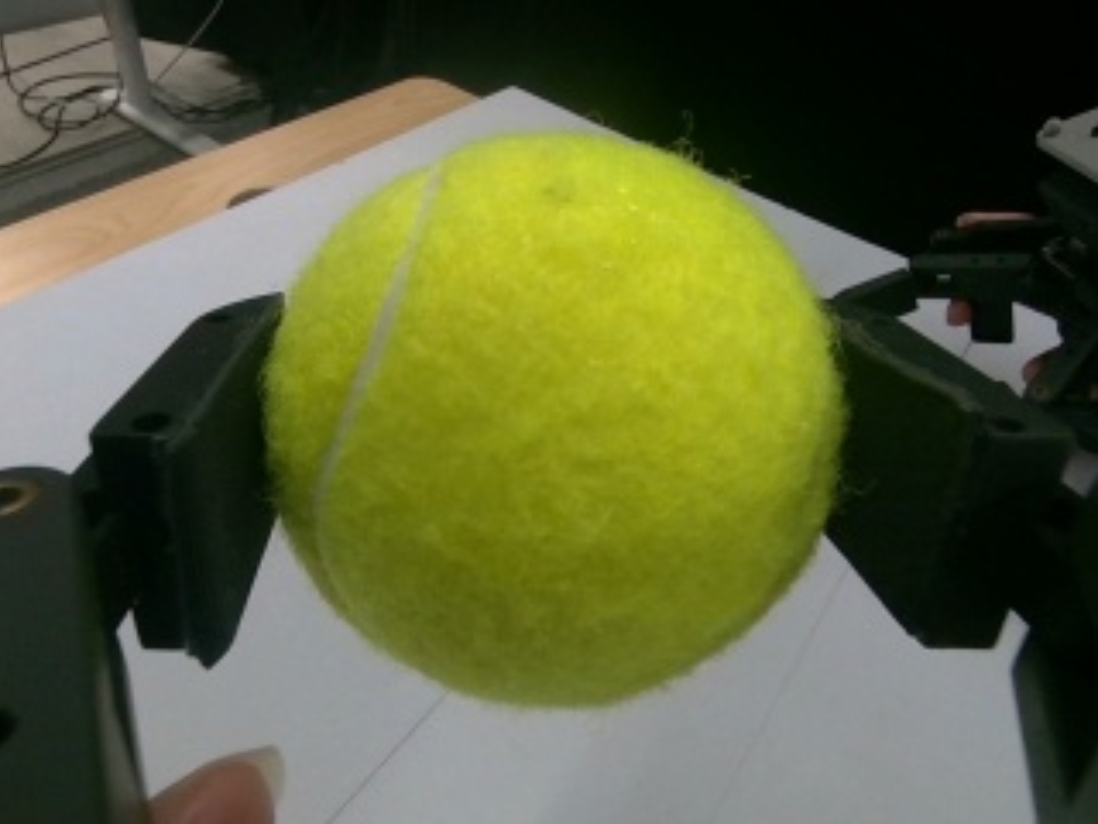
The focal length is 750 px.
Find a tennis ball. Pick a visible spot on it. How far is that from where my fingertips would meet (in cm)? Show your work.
Where the fingertips would meet: at (523, 379), depth ≈ 10.8 cm
Tennis ball: at (554, 406), depth ≈ 7.6 cm
Ahead = object depth - fingertip depth = 7.6 - 10.8 = -3.2 cm
Right of the fingertips ≈ 0.2 cm
Down from the fingertips ≈ 0.4 cm
Straight-line distance = √(ahead² + right² + down²) = √((-3.2)² + 0.2² + 0.4²) = 3.2 cm
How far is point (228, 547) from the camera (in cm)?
8.6
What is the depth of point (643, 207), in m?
0.083
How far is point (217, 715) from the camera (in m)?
0.246
